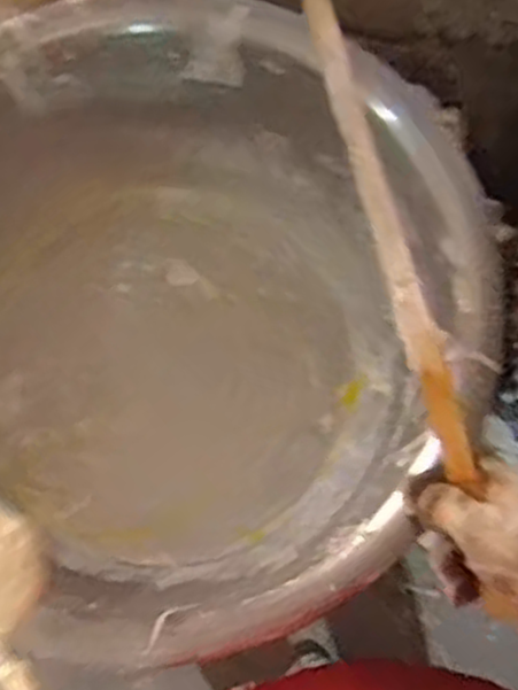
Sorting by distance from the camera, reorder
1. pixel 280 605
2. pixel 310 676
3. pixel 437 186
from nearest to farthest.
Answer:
pixel 280 605 < pixel 437 186 < pixel 310 676

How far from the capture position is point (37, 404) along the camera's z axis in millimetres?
798

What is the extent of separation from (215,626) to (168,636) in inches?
1.28

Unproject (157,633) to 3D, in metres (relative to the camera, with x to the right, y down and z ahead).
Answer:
(-0.068, 0.193, 0.574)

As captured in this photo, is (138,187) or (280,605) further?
(138,187)

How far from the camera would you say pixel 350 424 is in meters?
0.784

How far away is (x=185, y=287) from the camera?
844mm

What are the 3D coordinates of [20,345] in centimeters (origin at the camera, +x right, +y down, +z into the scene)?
(-21.9, 0.0, 80.3)

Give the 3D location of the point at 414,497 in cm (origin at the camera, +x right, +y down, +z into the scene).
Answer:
(10.1, 10.1, 58.7)

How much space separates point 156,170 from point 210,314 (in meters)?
0.138

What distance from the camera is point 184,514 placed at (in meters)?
0.783

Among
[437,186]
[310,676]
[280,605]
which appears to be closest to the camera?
[280,605]

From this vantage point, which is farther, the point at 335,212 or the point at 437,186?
the point at 335,212

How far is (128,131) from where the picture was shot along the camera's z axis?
0.809 meters

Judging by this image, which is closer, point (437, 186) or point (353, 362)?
point (437, 186)

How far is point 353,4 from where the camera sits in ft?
3.320

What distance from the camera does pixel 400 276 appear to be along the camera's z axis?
61.2 cm

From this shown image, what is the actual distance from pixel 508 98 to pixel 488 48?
0.083m

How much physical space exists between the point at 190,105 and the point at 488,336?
344mm

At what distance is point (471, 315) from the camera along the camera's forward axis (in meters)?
0.648

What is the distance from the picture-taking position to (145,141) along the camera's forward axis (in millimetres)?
817

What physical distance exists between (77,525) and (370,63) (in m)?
0.445

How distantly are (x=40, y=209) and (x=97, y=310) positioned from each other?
10.3cm
